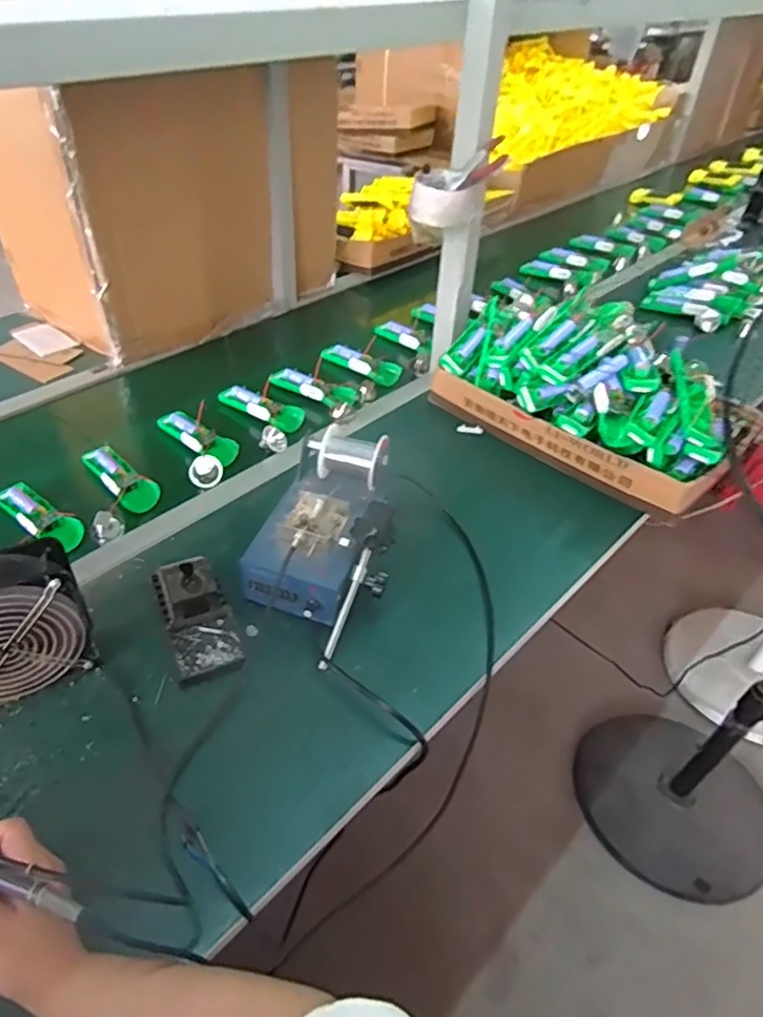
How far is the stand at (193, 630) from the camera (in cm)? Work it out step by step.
Edge pixels: (182, 560), (213, 676)
Physical size ≈ 12.9 cm
Size in pixels = √((213 − 182)² + (676 − 560)²) = 120 px
Focal length ≈ 620 px
Depth = focal length × physical size / size in pixels = 620 × 12.9 / 120 = 66.7 cm
